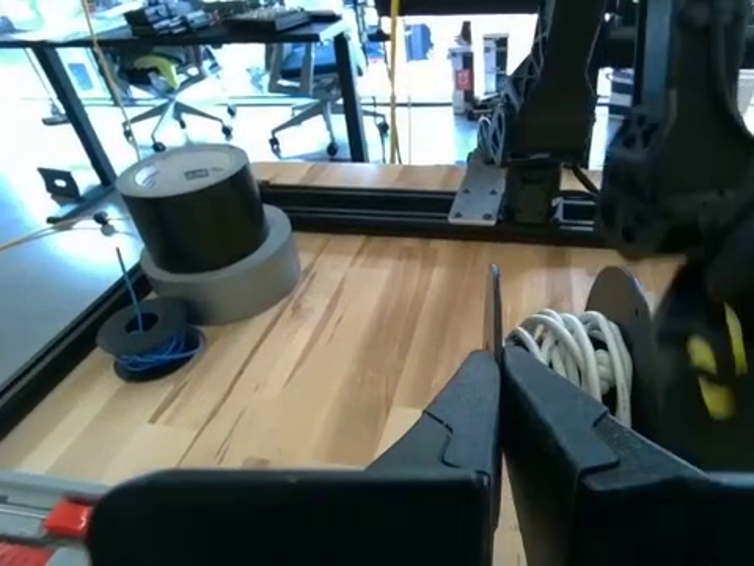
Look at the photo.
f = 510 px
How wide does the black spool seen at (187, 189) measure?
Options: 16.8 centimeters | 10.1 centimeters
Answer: 10.1 centimeters
